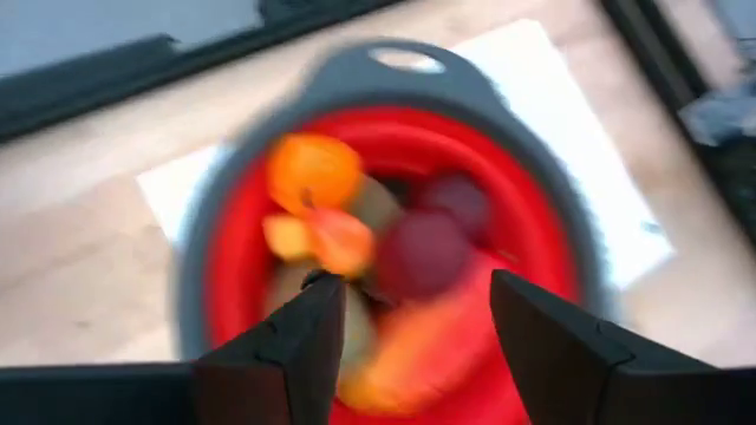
Prompt: How far past the fingertips, in the pointing direction, is the fruit at (390, 241)?
Response: approx. 6.7 centimeters

Prompt: Hey, is the hand aimed at the fruit at (390, 241) to within about 4 centimeters?
Response: yes

